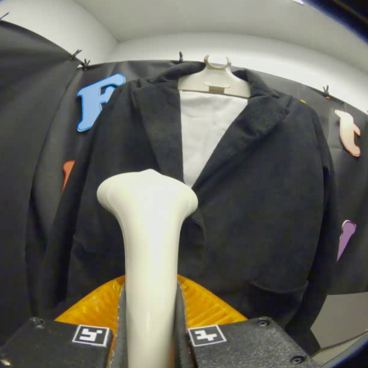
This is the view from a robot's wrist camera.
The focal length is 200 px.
What's the depth to the dark corduroy jacket @ (258, 208)? Answer: Somewhere near 23.2 cm.
Roughly how far is the dark corduroy jacket @ (258, 208) from the cream garment steamer @ (149, 244) in the actual scene? Answer: Somewhere around 16.3 cm.
The cream garment steamer @ (149, 244) is it farther from camera than the point at (269, 300)? Answer: no
Given the point at (28, 88) and the point at (300, 152), return the one farther from the camera. Answer: The more distant is the point at (28, 88).
Which is further into the scene, the point at (76, 80) or the point at (223, 67)? Answer: Probably the point at (76, 80).
what is distance of the point at (150, 66) to the camera Answer: Depth: 82.8 cm.
Distance of the point at (89, 79) from the lens? Answer: Close to 82.3 cm.
If I drew a straight line from the point at (89, 79) to the point at (300, 152), how long would it be? Answer: Straight line: 106.7 cm.
